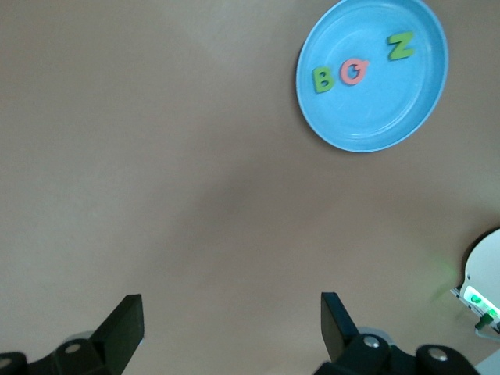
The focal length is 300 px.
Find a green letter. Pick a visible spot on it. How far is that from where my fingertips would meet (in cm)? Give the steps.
Where the fingertips would meet: at (231, 298), depth ~ 16.4 cm
Green letter: at (403, 39), depth ~ 38.4 cm
Ahead = object depth - fingertip depth = 38.4 - 16.4 = 22.0 cm
Right of the fingertips ~ 20.6 cm
Down from the fingertips ~ -25.1 cm
Distance = sqrt(ahead**2 + right**2 + down**2) = sqrt(22.0**2 + 20.6**2 + (-25.1)**2) = 39.2 cm
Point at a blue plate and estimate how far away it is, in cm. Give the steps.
Position in the image: (363, 108)
Edges: (296, 76), (446, 76)
Size in pixels = 446 - 296 = 150 px
Physical size ~ 19.7 cm
Distance = focal length * physical size / size in pixels = 300 * 19.7 / 150 = 39.4 cm
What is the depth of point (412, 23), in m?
0.378
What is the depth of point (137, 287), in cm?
50.0
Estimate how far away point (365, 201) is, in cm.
47.3
